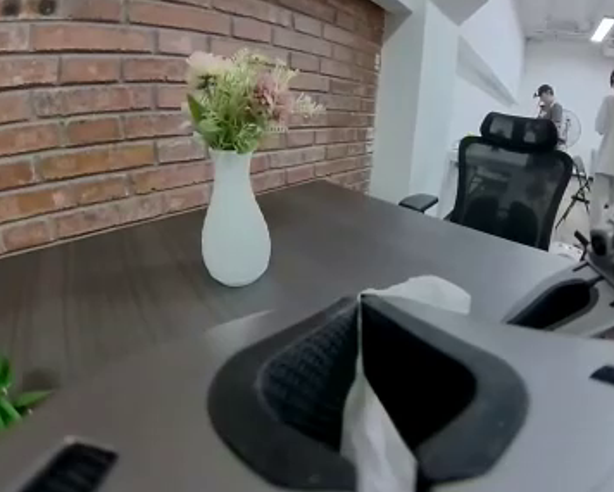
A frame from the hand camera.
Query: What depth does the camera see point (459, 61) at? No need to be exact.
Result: About 1350 millimetres
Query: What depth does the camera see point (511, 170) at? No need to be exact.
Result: About 886 millimetres
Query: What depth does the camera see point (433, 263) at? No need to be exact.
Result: About 459 millimetres
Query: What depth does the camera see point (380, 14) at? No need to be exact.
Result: About 744 millimetres
